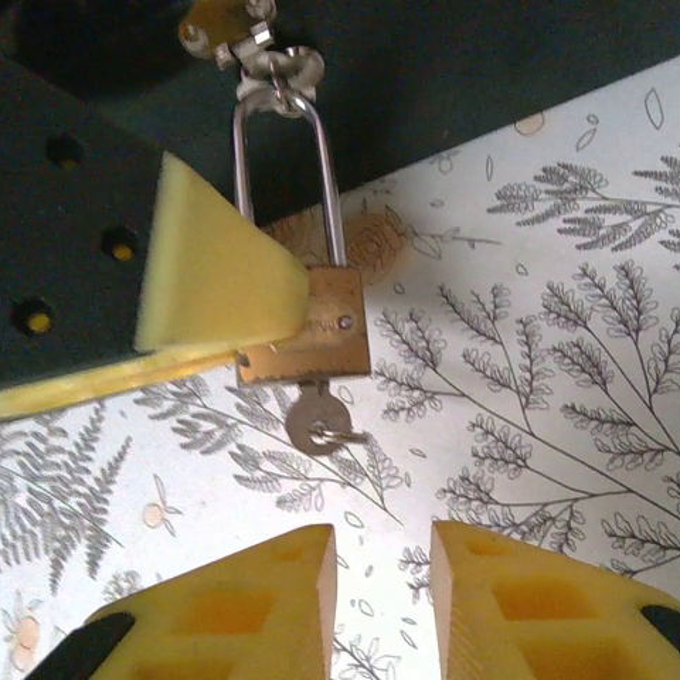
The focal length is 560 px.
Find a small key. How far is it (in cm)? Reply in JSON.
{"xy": [318, 421], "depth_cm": 12.0}
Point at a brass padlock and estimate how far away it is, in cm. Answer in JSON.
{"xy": [330, 347], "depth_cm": 11.9}
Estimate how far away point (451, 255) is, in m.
0.169
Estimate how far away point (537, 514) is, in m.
0.142
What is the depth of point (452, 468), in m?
0.153
